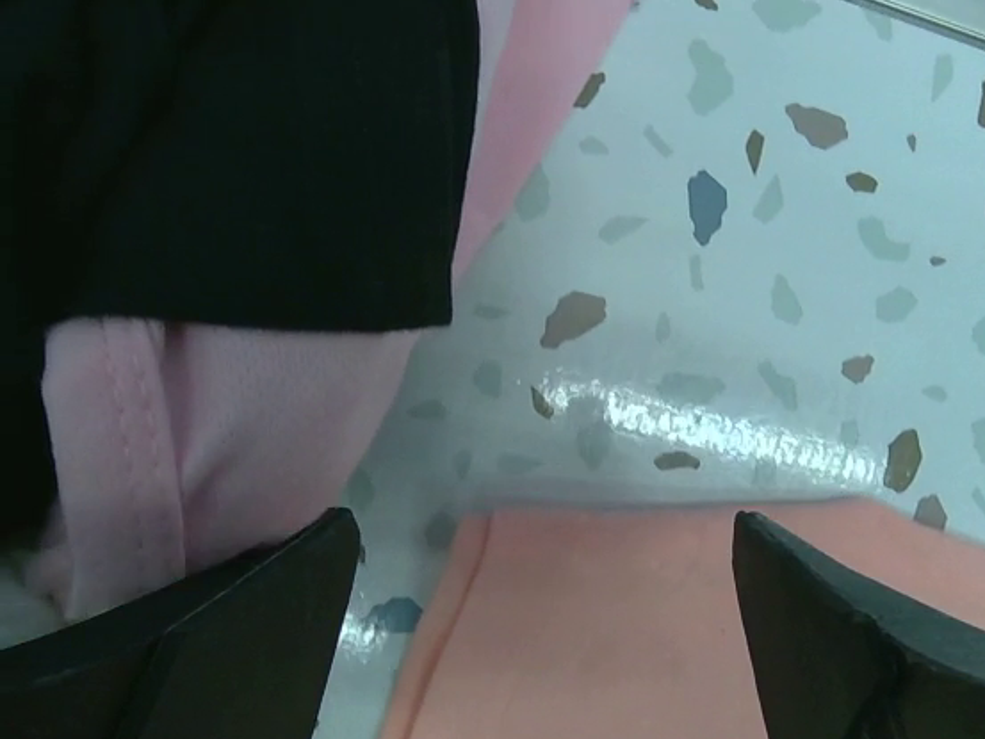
> Guess how far the pink cloth at [203, 440] is from the lens. Reply in plain English.
The depth is 3.9 inches.
> Work out how far left or right the pink cloth at [203, 440] is from the claw. Reply in plain English.
Something like 1.8 inches left.
